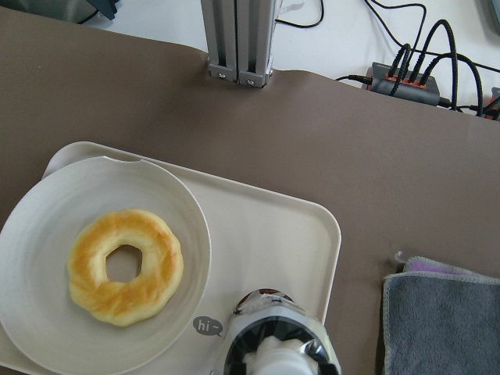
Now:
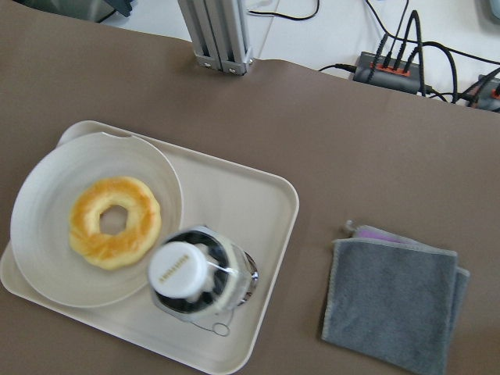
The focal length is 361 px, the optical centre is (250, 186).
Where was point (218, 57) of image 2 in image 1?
[236, 67]
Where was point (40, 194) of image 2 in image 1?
[25, 235]
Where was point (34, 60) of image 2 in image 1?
[8, 69]
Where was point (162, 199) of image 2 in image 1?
[181, 235]
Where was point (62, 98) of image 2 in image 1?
[45, 115]
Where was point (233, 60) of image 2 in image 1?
[253, 71]
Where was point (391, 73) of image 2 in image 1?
[407, 85]
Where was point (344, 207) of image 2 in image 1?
[388, 235]
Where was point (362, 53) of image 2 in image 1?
[374, 64]
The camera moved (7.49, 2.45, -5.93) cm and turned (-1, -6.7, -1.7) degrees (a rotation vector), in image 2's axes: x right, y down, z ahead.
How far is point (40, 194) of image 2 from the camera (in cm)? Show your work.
In image 1: (25, 235)
Lens distortion: small
Without the rotation = (25, 235) rotated by (1, 6.7, 1.7) degrees = (79, 220)
Disparity in x = 79 − 40 = 39 px
Pixels from centre = 79 − 250 = -171 px
Depth = (focal length × move right − pixels from centre × move ahead) ÷ disparity = (361 × 7.49 − (-171) × (-5.93)) ÷ 39 = (2703.89 − 1014.03) ÷ 39 = 1689.86 ÷ 39 = 43.3 cm
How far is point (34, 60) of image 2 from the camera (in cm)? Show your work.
In image 1: (8, 69)
Lens distortion: small
Without the rotation = (8, 69) rotated by (1, 6.7, 1.7) degrees = (67, 64)
Disparity in x = 67 − 34 = 33 px
Pixels from centre = 67 − 250 = -183 px
Depth = (focal length × move right − pixels from centre × move ahead) ÷ disparity = (361 × 7.49 − (-183) × (-5.93)) ÷ 33 = (2703.89 − 1085.19) ÷ 33 = 1618.7 ÷ 33 = 49.1 cm
